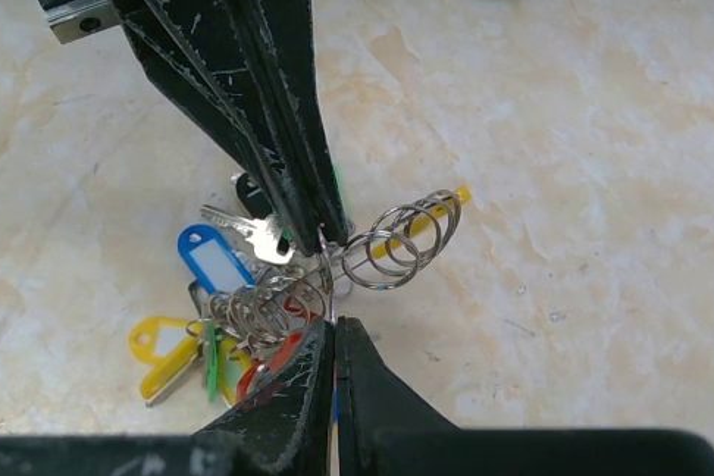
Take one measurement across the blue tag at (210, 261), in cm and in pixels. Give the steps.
True size ≈ 2.1 cm
Opposite edges: (194, 273), (230, 248)
Size in pixels = sqrt((230 - 194)^2 + (273 - 248)^2) = 44 px
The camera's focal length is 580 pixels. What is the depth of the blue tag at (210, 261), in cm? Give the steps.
Depth = focal length * true size / size in pixels = 580 * 2.1 / 44 = 27.7 cm
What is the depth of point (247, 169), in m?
0.169
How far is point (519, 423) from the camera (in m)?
0.297
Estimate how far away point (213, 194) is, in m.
0.297
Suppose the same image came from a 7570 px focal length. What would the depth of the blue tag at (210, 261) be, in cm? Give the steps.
Depth = focal length * true size / size in pixels = 7570 * 2.1 / 44 = 361.3 cm
